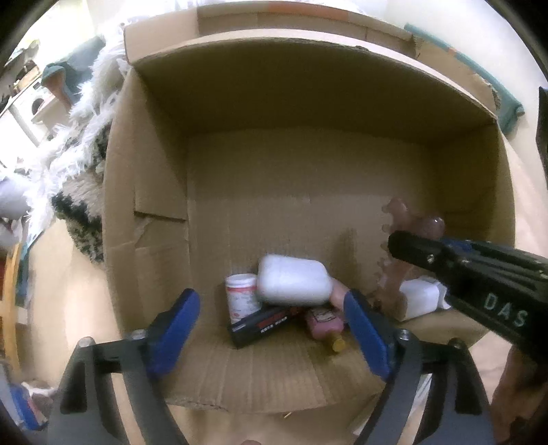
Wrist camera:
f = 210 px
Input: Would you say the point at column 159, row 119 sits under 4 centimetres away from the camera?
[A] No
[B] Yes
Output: A
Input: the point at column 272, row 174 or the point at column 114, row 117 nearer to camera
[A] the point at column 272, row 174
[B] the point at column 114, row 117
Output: B
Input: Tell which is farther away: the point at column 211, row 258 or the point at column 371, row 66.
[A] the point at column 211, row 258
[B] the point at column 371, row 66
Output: A
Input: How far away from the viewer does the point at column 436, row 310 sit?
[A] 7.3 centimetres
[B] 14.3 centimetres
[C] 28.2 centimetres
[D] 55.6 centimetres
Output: B
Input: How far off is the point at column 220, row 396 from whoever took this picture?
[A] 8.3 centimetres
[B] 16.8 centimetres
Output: A
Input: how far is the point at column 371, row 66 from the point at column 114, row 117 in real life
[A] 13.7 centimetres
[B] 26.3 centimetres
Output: A
